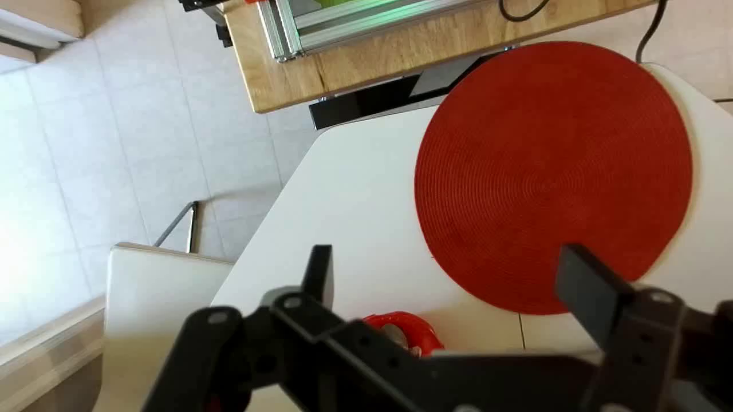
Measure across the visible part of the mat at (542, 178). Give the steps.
Actual size ≈ 36.7 cm
Edge pixels: (424, 234), (679, 114)
Size in pixels = √((679 - 424)² + (234 - 114)²) = 282 px
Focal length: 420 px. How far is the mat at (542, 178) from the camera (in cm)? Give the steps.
Distance = focal length × actual size / size in pixels = 420 × 36.7 / 282 = 54.7 cm
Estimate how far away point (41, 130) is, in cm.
138.2
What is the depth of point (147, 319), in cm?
84.0
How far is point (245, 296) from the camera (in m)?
0.611
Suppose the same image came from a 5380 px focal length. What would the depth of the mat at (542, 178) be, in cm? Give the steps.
Distance = focal length × actual size / size in pixels = 5380 × 36.7 / 282 = 700.2 cm
